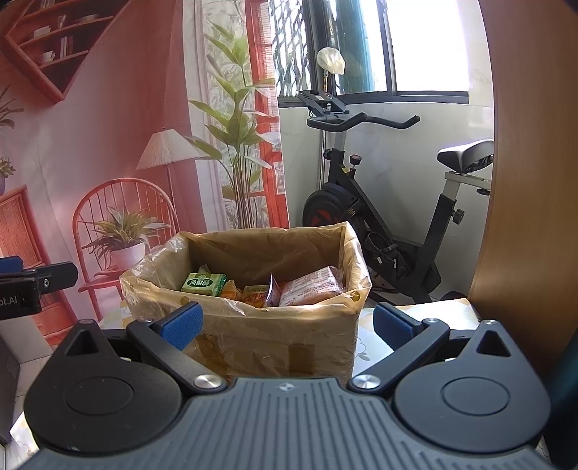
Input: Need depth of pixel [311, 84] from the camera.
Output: Roughly 1599 millimetres.
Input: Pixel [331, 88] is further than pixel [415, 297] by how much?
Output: Roughly 513 millimetres.
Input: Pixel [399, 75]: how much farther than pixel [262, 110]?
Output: Roughly 171 millimetres.
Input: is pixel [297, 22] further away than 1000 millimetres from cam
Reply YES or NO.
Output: YES.
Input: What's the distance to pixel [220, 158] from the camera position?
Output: Roughly 979 millimetres.
